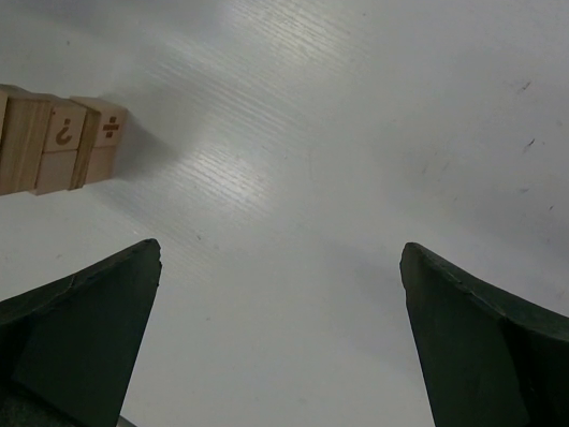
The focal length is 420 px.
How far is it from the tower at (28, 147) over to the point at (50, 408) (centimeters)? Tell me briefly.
Best guess: 21.0 centimetres.
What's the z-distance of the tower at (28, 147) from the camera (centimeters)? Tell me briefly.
Approximately 25.1 centimetres.
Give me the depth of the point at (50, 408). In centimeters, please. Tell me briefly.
I'd estimate 8.7 centimetres.
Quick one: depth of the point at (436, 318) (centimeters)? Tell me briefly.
About 11.2 centimetres from the camera.
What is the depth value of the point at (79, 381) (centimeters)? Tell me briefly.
Somewhere near 9.9 centimetres.
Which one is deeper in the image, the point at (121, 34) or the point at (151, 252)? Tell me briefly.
Farther: the point at (121, 34)
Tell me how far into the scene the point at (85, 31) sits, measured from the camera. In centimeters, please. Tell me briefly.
About 32.1 centimetres from the camera.
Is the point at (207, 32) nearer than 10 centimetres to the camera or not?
No
